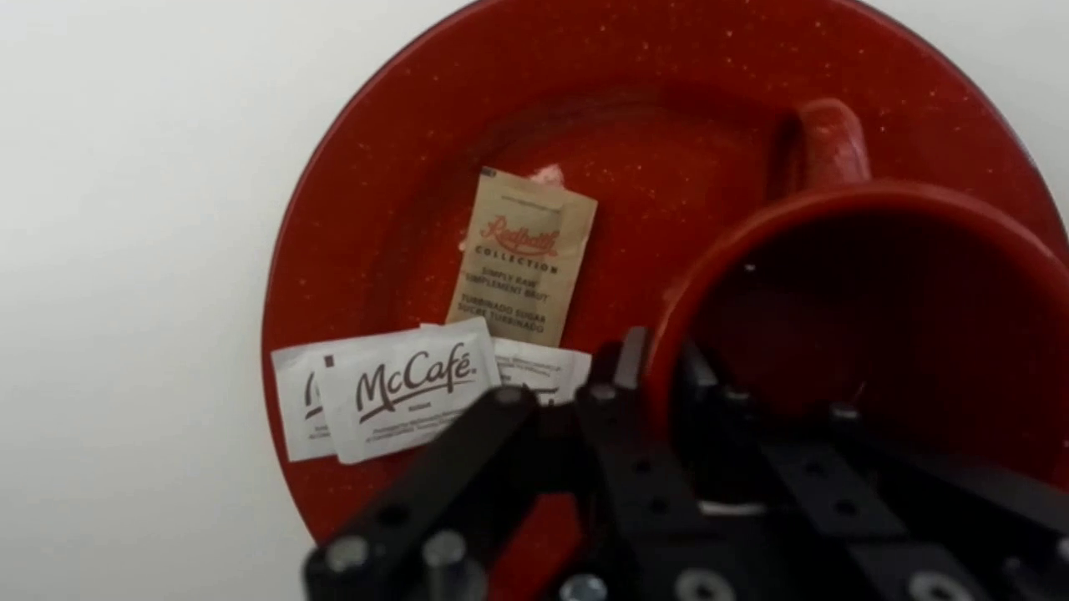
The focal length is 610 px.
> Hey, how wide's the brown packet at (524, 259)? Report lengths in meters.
0.044 meters
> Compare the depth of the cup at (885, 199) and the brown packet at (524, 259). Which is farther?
The brown packet
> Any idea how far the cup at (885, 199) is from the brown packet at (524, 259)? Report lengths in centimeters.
12.2 centimeters
